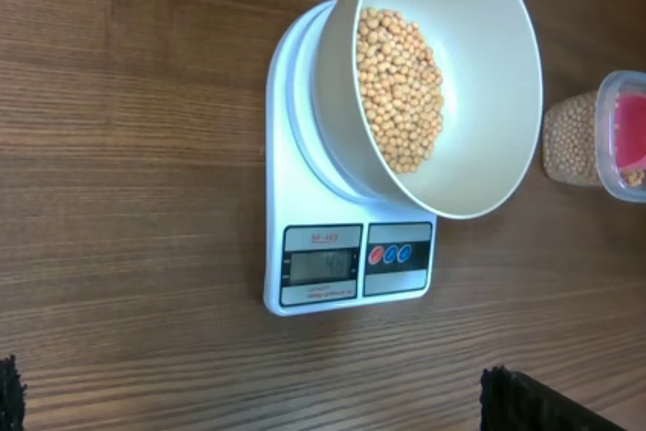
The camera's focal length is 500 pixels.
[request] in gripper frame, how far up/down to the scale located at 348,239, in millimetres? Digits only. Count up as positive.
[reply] -97
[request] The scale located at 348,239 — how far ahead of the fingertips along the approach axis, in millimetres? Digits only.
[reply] 237
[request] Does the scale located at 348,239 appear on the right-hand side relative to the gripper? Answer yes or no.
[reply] Yes.
